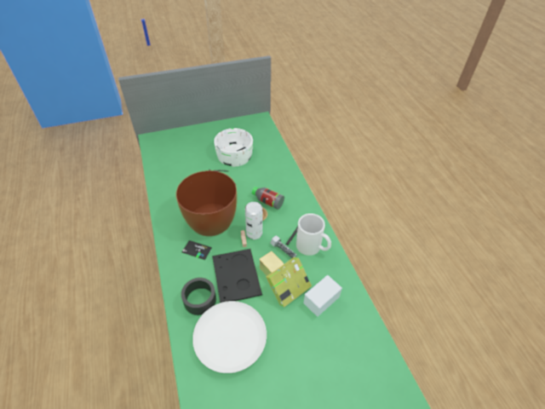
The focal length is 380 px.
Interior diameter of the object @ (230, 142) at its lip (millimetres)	141
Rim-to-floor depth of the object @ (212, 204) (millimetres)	141
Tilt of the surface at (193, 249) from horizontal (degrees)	0
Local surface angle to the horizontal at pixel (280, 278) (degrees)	46
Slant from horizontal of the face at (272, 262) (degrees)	1
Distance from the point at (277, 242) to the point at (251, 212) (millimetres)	140
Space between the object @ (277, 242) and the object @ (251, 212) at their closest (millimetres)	44
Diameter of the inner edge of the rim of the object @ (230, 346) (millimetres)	194
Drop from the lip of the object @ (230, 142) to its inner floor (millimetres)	73
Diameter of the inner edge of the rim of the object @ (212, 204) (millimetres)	190
